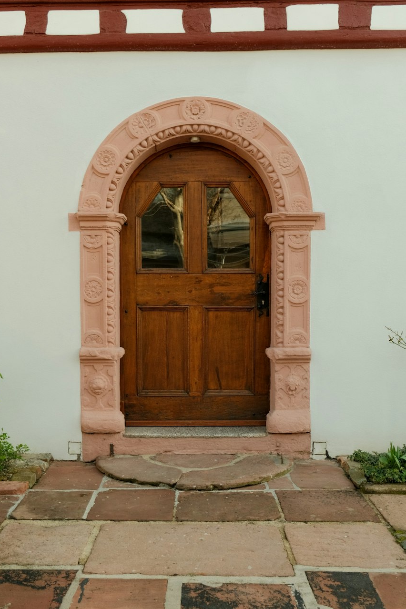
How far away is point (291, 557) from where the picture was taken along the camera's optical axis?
267 centimetres

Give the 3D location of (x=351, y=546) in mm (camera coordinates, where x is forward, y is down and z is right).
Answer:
(2796, 1234, 758)

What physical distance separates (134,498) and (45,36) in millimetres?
3316

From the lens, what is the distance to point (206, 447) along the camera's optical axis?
4.12 m

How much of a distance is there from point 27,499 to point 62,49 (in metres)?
3.16

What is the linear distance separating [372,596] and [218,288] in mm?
2505

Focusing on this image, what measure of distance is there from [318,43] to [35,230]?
2.48m

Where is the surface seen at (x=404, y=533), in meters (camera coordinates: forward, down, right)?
(2.97, 1.24, 1.09)

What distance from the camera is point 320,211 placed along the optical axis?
13.5 feet

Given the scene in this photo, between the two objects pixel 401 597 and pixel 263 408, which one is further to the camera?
pixel 263 408

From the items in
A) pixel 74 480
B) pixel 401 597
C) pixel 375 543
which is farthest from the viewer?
pixel 74 480

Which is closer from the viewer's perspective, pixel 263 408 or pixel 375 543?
pixel 375 543

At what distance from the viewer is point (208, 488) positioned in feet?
11.6

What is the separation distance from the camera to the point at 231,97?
162 inches

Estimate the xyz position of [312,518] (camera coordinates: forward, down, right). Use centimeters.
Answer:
(312, 122, 62)

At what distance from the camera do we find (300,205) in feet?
13.4

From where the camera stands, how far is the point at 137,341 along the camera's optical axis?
4.35 m

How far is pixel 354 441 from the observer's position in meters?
4.15

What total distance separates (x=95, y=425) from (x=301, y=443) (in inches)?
60.9

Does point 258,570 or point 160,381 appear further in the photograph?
point 160,381

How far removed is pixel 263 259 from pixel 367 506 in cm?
196

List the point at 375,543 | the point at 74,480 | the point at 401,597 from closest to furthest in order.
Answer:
1. the point at 401,597
2. the point at 375,543
3. the point at 74,480

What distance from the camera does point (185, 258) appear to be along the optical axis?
14.3 feet
